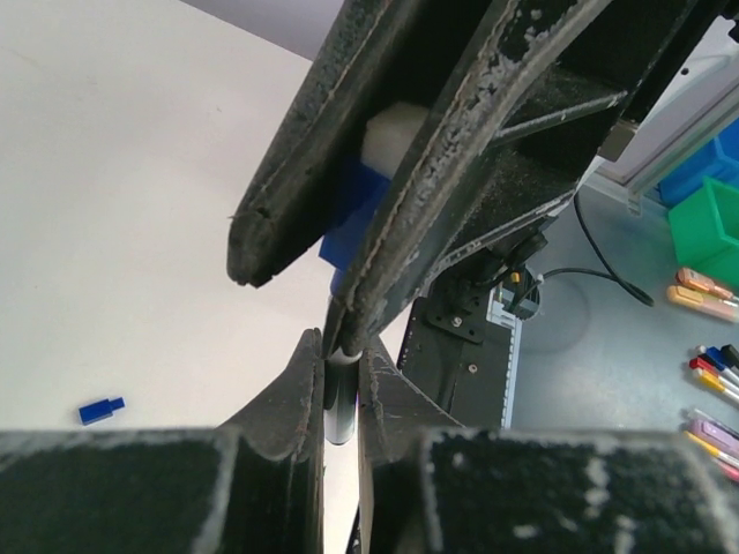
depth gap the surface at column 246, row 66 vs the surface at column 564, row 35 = 0.60 m
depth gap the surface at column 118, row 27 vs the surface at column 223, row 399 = 0.20 m
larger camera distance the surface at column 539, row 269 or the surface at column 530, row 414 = The surface at column 539, row 269
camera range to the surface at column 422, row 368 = 0.52 m
